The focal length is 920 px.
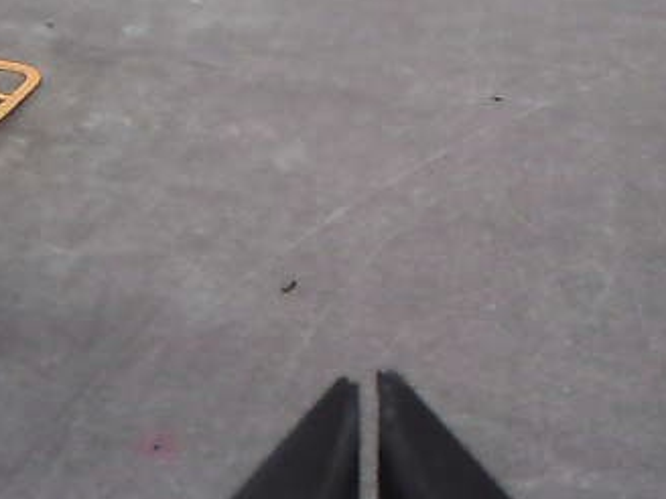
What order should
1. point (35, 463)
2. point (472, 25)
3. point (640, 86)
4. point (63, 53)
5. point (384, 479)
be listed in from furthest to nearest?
point (472, 25), point (640, 86), point (63, 53), point (35, 463), point (384, 479)

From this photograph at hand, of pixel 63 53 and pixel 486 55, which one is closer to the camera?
pixel 63 53

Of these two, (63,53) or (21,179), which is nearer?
(21,179)

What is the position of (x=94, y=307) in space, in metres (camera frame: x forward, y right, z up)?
(0.300, -0.076, -0.018)

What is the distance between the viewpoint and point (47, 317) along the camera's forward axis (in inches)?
11.59

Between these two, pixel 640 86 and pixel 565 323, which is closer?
pixel 565 323

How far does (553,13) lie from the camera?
537 millimetres

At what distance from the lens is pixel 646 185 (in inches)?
15.45

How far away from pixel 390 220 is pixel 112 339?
0.117 meters

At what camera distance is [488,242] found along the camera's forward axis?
0.349 metres

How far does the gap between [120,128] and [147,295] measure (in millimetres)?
108

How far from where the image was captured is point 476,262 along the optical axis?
0.338 metres

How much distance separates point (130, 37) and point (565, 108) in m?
0.218

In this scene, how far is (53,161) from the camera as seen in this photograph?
363mm

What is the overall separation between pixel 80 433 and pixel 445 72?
0.276 meters

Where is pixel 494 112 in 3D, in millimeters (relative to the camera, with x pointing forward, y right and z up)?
(432, 77, 65)

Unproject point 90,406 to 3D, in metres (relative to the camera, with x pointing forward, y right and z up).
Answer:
(0.268, -0.069, -0.044)

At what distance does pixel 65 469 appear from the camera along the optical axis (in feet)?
0.821

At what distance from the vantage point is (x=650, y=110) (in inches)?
17.65

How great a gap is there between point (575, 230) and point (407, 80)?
0.430 feet

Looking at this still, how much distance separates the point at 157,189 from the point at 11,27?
15.7cm

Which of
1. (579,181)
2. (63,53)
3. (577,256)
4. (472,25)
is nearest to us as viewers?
(577,256)

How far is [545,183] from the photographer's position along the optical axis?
38.5cm
